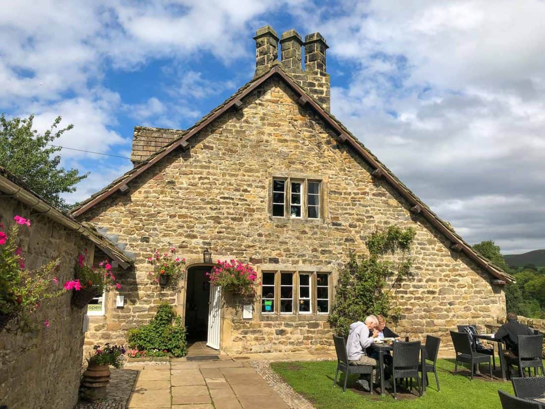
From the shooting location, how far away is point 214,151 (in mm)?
11750

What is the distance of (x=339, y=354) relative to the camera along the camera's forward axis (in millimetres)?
7629

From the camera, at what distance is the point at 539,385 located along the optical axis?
462 cm

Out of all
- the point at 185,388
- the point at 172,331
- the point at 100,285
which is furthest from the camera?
the point at 172,331

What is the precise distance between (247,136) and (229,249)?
129 inches

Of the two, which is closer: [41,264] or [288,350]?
[41,264]

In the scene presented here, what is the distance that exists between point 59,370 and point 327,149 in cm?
926

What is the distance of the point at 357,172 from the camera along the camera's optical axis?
12.6 m

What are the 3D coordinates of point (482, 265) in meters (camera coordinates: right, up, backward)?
(6.26, -1.83, -12.53)

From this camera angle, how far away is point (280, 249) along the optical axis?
1168cm

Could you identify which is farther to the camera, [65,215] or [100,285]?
[100,285]

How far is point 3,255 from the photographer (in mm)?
3133

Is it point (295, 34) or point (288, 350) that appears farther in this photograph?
point (295, 34)

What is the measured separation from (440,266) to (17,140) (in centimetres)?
2264

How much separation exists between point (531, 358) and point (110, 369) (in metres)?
8.60

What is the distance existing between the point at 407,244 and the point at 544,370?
4.59 m

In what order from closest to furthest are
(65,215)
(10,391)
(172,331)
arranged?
(10,391), (65,215), (172,331)

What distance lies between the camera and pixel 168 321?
10516 millimetres

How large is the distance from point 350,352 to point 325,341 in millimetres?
4224

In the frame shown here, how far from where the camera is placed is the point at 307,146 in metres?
12.5

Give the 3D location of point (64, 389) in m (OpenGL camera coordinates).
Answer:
(-2.77, -2.47, -5.61)

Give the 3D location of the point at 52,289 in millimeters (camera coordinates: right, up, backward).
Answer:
(-2494, -961, -4781)

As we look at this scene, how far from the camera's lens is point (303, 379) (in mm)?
8141
